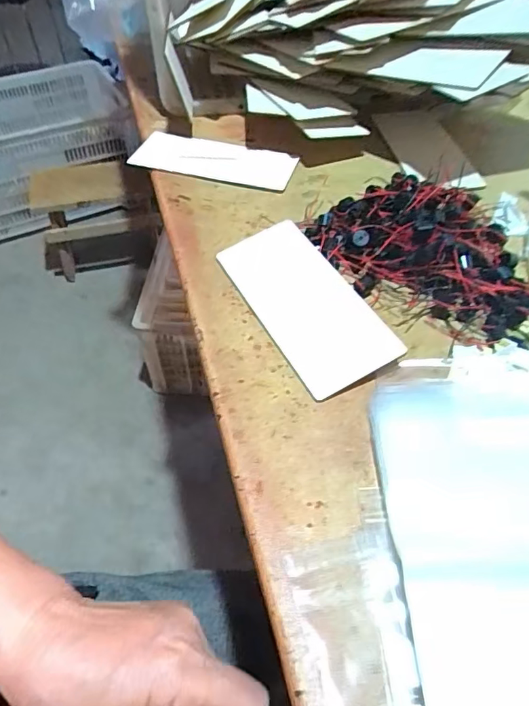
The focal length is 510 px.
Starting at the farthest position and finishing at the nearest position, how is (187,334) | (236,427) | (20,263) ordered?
(20,263), (187,334), (236,427)

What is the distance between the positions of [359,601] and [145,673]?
10.0 centimetres

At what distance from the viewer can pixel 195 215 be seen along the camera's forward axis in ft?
1.37

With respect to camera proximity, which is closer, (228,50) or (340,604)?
(340,604)

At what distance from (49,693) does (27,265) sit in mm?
1545

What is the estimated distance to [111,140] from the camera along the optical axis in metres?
1.48

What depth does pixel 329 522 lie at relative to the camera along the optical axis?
0.830 feet

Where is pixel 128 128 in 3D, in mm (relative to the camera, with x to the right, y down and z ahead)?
(-425, -700, 1586)

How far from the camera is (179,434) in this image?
1.11 meters

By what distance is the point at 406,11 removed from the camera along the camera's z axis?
0.43 metres

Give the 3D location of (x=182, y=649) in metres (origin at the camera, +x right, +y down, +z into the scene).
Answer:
(-0.038, 0.136, 0.233)

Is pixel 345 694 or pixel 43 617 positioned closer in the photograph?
pixel 345 694

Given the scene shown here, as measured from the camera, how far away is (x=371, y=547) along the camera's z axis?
245 millimetres

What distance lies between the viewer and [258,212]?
0.43 m

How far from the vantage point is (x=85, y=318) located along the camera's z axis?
1.38 metres

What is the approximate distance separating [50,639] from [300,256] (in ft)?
0.90

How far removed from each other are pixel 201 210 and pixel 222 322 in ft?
0.44

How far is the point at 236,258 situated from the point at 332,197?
12.2 cm

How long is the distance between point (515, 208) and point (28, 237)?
1.47m

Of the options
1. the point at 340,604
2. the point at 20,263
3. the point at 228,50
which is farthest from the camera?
the point at 20,263

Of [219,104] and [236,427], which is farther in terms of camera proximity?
[219,104]

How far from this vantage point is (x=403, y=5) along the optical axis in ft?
1.43

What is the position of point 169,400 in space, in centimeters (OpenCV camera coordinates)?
(-22.0, 11.1, 117.4)
